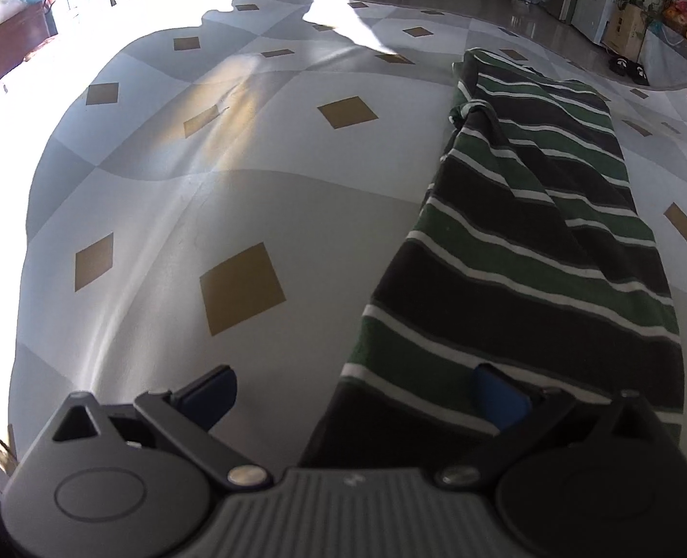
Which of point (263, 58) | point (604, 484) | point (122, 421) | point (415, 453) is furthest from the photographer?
point (263, 58)

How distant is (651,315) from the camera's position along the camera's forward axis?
0.155m

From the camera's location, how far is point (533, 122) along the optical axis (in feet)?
0.841

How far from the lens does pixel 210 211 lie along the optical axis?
0.764ft

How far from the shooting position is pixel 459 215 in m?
0.189

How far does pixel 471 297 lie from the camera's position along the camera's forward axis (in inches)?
6.55

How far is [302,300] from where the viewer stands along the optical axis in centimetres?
18.4

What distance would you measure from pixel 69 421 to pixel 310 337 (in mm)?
117

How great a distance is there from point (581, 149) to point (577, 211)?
0.257ft

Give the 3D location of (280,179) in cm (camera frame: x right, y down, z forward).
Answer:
(-4.3, -6.8, 24.0)

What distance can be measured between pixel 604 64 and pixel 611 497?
7.908 ft

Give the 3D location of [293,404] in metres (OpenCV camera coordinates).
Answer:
(-0.022, 0.056, 0.153)

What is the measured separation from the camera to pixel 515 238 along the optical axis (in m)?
0.189

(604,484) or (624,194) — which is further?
(624,194)

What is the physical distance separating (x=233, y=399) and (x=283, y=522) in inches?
3.45

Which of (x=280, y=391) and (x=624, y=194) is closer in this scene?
(x=280, y=391)

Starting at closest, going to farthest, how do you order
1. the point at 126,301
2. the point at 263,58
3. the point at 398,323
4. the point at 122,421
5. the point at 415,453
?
1. the point at 122,421
2. the point at 415,453
3. the point at 398,323
4. the point at 126,301
5. the point at 263,58

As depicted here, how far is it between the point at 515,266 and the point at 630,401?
115 mm

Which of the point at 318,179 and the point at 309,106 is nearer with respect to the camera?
the point at 318,179

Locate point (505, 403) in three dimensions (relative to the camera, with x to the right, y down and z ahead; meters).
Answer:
(0.052, 0.040, 0.104)

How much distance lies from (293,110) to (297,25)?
0.398 metres

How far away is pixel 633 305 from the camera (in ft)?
0.534

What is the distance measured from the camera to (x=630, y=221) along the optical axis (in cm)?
19.9
